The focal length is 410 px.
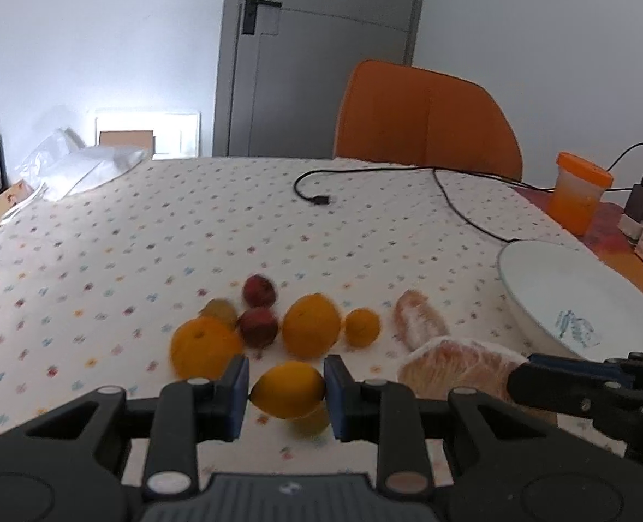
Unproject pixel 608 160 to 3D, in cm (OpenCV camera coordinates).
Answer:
(78.2, -27.2, 87.2)

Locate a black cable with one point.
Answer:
[403,169]

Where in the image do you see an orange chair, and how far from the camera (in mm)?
(424,121), 855 mm

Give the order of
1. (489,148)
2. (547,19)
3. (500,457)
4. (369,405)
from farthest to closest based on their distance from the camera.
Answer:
(547,19)
(489,148)
(369,405)
(500,457)

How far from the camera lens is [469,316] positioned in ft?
1.037

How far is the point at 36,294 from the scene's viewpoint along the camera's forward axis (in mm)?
247

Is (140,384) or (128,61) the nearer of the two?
(140,384)

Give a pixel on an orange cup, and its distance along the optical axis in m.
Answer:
[577, 192], 0.523 m

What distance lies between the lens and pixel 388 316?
0.299 m

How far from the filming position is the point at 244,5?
139.7cm

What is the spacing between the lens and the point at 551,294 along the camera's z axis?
13.75 inches

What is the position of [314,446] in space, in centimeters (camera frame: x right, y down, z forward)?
(-0.2, 9.6, 19.5)

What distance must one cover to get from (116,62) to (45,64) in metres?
0.324

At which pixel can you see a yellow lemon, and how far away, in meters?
(287, 388), 0.137 meters

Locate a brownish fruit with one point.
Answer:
(218, 310)

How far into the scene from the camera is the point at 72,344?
21.8 cm

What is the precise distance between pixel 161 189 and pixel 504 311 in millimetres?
378

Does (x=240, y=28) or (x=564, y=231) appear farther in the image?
(x=240, y=28)

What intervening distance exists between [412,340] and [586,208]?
17.89 inches

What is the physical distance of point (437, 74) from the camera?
85.5cm

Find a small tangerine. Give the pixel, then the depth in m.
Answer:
[361, 326], 0.261 m

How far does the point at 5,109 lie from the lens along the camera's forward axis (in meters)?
1.266

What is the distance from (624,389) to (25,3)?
196.8cm
